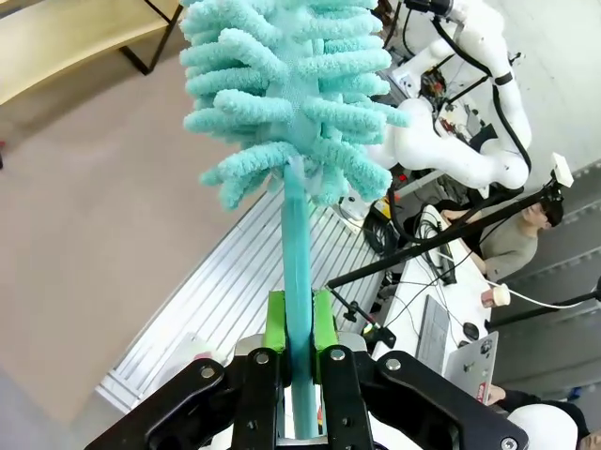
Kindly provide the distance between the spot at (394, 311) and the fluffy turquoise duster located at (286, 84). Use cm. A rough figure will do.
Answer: 95 cm
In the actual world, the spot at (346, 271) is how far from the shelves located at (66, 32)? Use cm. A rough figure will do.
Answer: 96 cm
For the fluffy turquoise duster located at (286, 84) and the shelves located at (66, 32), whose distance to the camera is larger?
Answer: the shelves
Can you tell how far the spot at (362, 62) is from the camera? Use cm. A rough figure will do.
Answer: 11 cm
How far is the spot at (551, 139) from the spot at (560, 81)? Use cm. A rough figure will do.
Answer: 67 cm
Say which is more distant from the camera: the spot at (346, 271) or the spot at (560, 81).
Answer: the spot at (560, 81)
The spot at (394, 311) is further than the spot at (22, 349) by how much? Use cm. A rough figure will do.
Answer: 59 cm
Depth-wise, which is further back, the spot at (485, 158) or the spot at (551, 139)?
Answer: the spot at (551, 139)
